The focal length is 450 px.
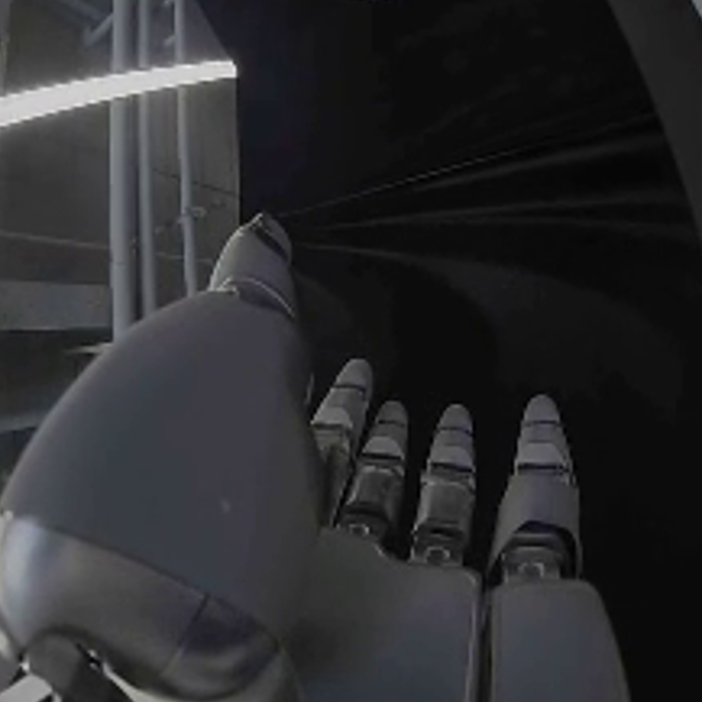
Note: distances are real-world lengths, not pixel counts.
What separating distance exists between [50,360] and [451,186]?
2.20m

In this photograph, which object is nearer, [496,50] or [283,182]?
[496,50]

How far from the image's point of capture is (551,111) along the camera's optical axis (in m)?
0.94

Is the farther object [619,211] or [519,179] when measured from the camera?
[519,179]

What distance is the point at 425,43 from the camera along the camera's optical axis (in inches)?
41.98

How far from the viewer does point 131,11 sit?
7.122 ft

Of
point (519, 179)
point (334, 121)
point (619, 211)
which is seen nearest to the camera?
point (619, 211)

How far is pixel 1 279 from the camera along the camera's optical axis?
1.60m

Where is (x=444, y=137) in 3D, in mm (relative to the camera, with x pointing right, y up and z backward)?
(257, 434, -1093)

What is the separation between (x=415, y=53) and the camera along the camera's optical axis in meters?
1.10

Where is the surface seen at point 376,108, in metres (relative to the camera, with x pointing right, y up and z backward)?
(0.089, 0.549, -1.186)

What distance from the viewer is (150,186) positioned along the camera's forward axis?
88.29 inches

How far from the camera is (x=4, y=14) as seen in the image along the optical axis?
1.74 meters

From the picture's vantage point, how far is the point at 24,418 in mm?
1911

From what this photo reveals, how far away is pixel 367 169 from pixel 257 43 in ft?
2.08

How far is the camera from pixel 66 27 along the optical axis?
84.85 inches

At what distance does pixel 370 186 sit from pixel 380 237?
0.504ft

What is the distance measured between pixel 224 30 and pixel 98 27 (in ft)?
5.54

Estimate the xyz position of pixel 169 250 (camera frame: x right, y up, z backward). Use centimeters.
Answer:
(-105.9, 46.5, -240.5)

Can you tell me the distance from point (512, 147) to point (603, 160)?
0.733 ft

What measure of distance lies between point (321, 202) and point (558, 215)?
677mm

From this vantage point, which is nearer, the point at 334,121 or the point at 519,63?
the point at 519,63

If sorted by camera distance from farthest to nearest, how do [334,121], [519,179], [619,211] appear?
[334,121]
[519,179]
[619,211]
